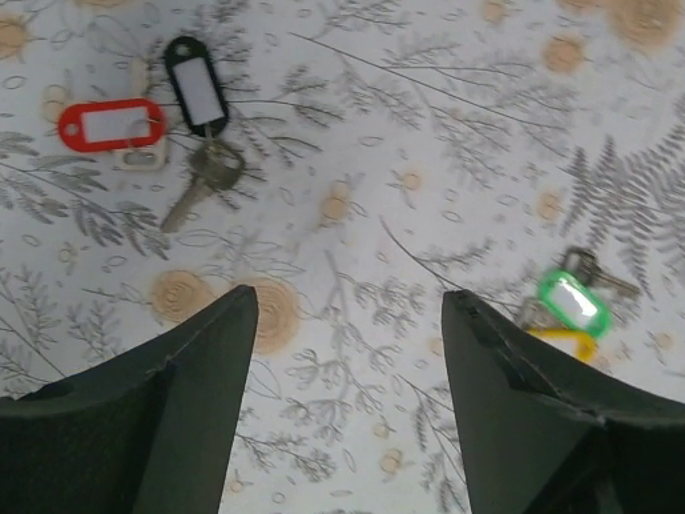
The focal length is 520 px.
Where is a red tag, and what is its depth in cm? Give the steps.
Pixel: (131, 123)
Edge pixels: (58, 131), (164, 120)
Apparent size = √((164 - 58)² + (131 - 120)²) = 107 px
Physical size ≈ 4.9 cm
Distance = focal length · physical size / apparent size = 520 · 4.9 / 107 = 23.8 cm
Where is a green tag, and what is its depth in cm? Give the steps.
Pixel: (567, 298)
Edge pixels: (560, 320), (588, 290)
Apparent size = √((588 - 560)² + (320 - 290)²) = 41 px
Physical size ≈ 2.3 cm
Distance = focal length · physical size / apparent size = 520 · 2.3 / 41 = 29.2 cm
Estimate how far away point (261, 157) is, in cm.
25.5
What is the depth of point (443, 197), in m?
0.270
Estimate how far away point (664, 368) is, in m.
0.299
